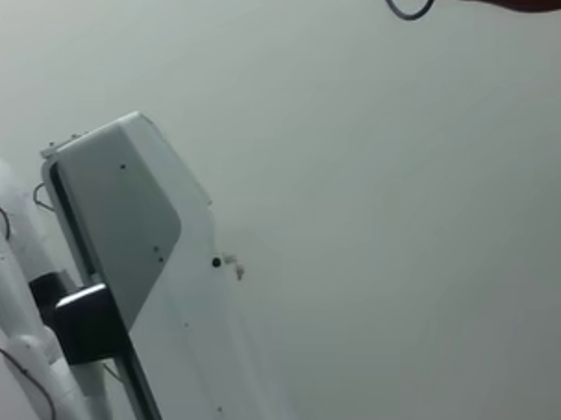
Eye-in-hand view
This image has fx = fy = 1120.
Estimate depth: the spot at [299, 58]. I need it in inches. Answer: Around 107.0 in.
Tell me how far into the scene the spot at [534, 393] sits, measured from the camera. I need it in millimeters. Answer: Looks like 2828 mm.
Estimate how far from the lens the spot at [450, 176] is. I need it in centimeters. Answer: Around 277.0 cm.
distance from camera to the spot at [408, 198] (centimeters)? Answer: Depth: 276.4 cm.
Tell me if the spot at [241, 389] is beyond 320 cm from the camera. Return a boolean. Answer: false
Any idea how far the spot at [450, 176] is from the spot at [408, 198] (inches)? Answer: 4.5 in
